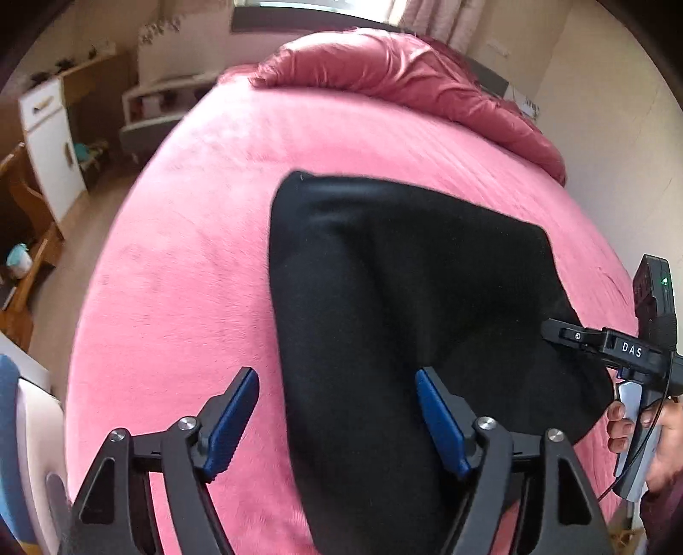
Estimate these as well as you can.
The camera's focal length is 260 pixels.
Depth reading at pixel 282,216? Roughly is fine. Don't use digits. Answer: Fourteen centimetres
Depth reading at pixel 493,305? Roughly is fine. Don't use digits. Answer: Fifteen centimetres
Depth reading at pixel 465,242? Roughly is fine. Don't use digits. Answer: Fifteen centimetres
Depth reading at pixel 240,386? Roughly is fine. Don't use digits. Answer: Ten centimetres
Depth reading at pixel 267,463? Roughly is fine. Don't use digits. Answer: Thirteen centimetres
